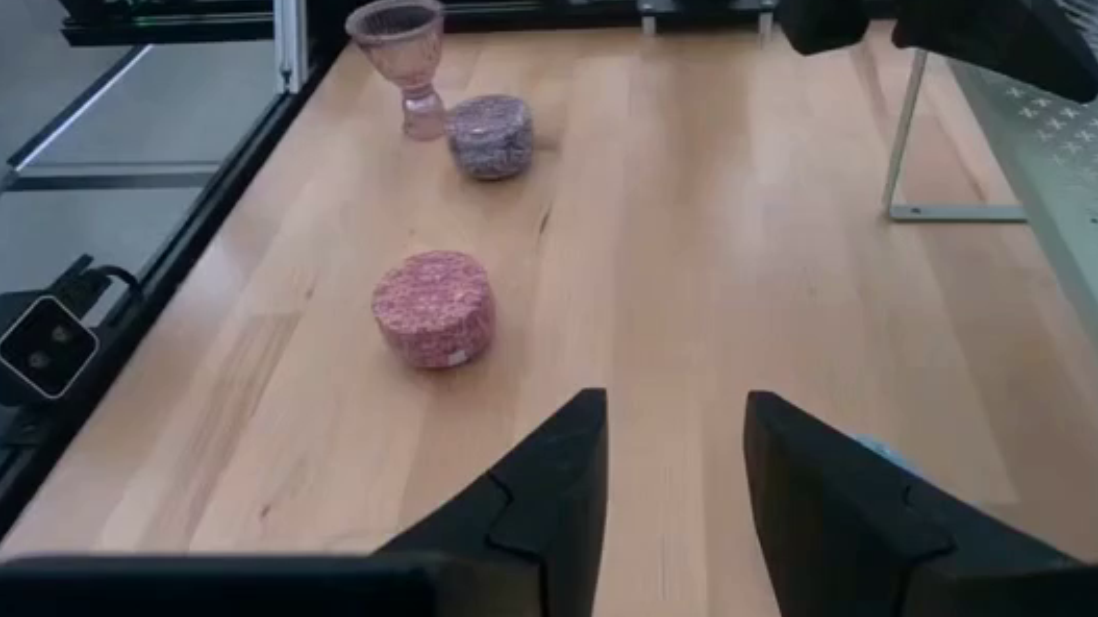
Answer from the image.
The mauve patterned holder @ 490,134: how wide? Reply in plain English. Something like 5.7 centimetres.
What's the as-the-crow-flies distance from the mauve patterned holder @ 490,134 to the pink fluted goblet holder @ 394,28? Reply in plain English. roughly 13.0 centimetres
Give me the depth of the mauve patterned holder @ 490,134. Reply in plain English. I'd say 46.0 centimetres.
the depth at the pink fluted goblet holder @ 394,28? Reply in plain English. I'd estimate 50.5 centimetres.
